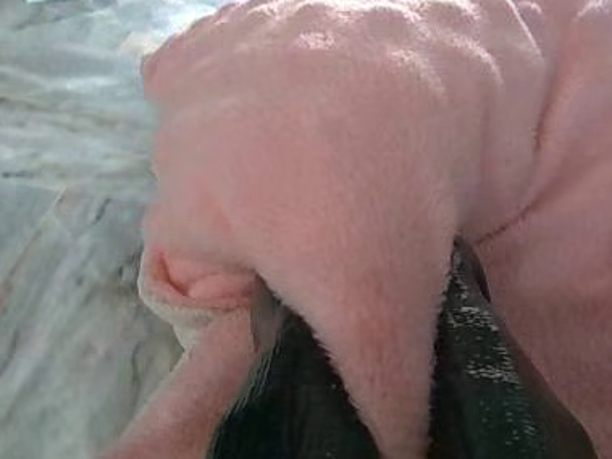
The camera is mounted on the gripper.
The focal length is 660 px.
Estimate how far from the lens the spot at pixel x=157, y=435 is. 8.1 cm.
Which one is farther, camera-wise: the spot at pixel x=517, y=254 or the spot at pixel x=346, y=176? The spot at pixel x=517, y=254.
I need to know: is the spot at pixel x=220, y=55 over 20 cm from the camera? Nope.
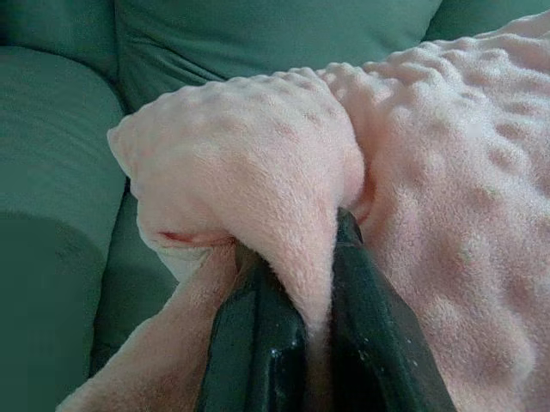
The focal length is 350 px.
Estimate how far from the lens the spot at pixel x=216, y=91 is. 13.0 cm.
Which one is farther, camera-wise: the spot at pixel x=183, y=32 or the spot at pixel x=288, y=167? The spot at pixel x=183, y=32.
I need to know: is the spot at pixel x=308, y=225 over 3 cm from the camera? Yep.
